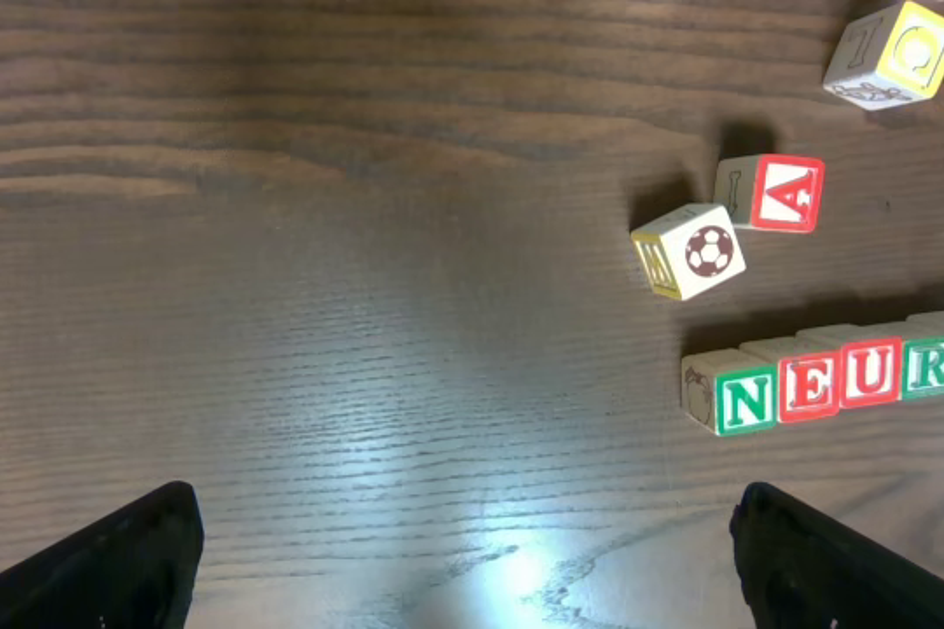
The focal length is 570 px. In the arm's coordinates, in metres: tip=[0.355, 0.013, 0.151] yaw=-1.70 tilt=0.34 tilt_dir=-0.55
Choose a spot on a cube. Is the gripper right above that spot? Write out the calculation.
Cube: pixel (895, 51)
Spot straight below the gripper: (407, 339)
Error right in the image: about 0.195 m
Error up in the image: about 0.121 m
Image right, in the arm's axes = (cos(yaw), sin(yaw)) = (cos(-1.70), sin(-1.70)) = (-0.129, -0.992)
Image up, in the arm's axes = (-sin(yaw), cos(yaw)) = (0.992, -0.129)
Move = error right * image right + error up * image up = 0.195 * (-0.129, -0.992) + 0.121 * (0.992, -0.129) = (0.095, -0.209) m
New position = tip + move = (0.355, 0.013) + (0.095, -0.209) = (0.450, -0.196) m
Distance to move = sqrt(0.095^2 + (-0.209)^2) = 0.230 m
Lined up (within 0.02 m)? 0.230 >= 0.02, so no
